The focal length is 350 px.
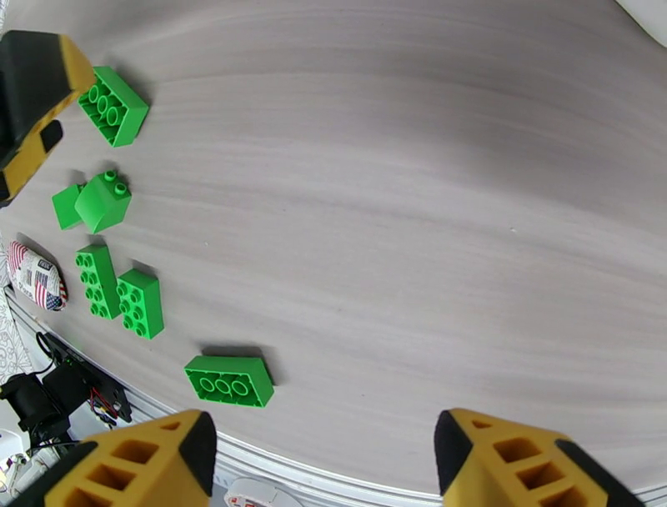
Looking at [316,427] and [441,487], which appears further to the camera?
[316,427]

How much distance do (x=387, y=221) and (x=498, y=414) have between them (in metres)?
0.149

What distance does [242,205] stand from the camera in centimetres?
19.8

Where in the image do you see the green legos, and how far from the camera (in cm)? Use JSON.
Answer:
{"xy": [229, 378], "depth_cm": 23.1}

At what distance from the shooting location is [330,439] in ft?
0.815

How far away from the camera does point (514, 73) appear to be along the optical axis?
0.128 meters

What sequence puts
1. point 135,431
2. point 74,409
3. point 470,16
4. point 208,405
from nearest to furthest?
point 135,431 → point 470,16 → point 208,405 → point 74,409

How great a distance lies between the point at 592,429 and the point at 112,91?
410 mm

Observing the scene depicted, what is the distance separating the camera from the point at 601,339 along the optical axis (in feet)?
0.509

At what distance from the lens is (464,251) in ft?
0.549

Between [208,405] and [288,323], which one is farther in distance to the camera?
[208,405]

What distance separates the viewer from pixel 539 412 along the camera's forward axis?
0.605 ft

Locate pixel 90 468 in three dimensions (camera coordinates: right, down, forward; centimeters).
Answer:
(-5.2, 4.6, 5.0)

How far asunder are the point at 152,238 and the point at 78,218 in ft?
0.272

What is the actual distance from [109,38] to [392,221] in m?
0.251

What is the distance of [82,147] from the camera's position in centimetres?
22.8

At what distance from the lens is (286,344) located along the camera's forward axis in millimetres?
225

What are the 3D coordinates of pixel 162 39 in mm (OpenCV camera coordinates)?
(-108, -142, 173)
